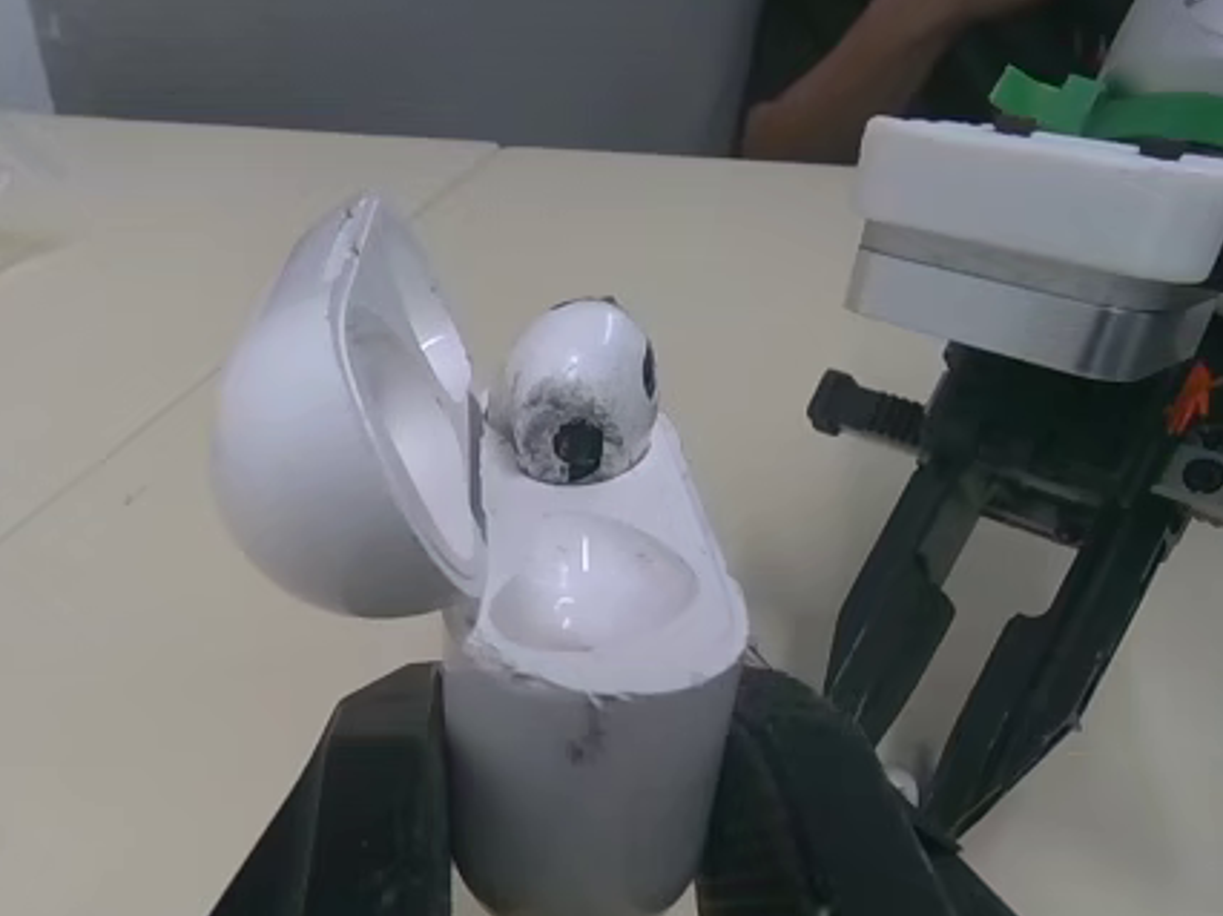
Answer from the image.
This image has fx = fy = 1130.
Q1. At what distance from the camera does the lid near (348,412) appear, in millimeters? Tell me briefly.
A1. The camera is separated from the lid near (348,412) by 68 millimeters.

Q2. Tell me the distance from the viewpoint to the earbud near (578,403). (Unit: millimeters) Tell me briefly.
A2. Along the camera's viewing axis, the earbud near (578,403) is 84 millimeters out.

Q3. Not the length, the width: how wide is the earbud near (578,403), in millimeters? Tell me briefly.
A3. The estimated width of the earbud near (578,403) is 12 millimeters.

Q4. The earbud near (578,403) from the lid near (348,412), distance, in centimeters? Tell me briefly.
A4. The estimated distance from the lid near (348,412) to the earbud near (578,403) is 2.2 centimeters.

